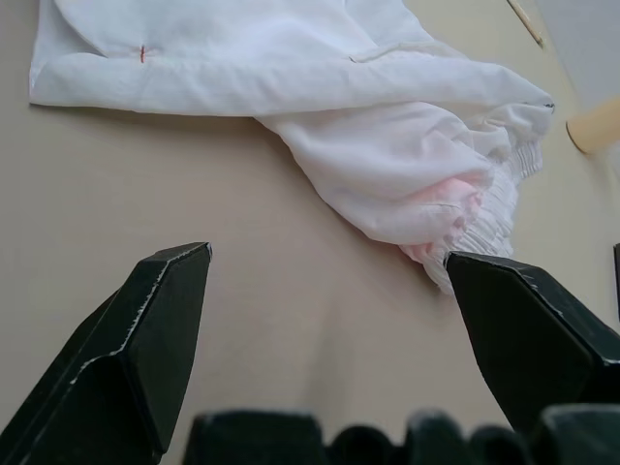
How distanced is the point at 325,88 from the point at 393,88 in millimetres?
37

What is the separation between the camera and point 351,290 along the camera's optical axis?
19.5 centimetres

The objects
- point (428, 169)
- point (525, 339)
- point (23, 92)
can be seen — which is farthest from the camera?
point (428, 169)

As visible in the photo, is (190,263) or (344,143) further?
(344,143)

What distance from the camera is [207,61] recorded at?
0.163 metres

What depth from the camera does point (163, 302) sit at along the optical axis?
0.067m

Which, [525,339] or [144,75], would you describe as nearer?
[525,339]

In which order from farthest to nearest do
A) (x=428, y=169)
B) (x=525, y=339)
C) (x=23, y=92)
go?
(x=428, y=169) > (x=23, y=92) > (x=525, y=339)

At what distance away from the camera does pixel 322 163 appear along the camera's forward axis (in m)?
0.186

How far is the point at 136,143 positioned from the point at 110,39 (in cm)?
4.5

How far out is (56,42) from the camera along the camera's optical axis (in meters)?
0.148

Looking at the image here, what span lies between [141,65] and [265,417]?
0.500ft

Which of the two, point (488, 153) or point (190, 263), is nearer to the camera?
point (190, 263)

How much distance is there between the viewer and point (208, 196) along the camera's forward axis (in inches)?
6.42

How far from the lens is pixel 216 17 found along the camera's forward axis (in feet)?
0.586

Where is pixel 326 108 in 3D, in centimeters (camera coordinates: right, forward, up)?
(1.0, 17.8, 5.7)

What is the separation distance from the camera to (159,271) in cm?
7.0

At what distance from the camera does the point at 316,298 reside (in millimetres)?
181

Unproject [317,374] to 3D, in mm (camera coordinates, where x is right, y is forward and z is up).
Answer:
(5, 166, -62)

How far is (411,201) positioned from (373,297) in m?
0.054

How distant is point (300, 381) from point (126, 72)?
145 millimetres

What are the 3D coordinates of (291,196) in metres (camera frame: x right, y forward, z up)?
(-0.007, 0.190, 0.017)

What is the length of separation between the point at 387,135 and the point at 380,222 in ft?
0.144
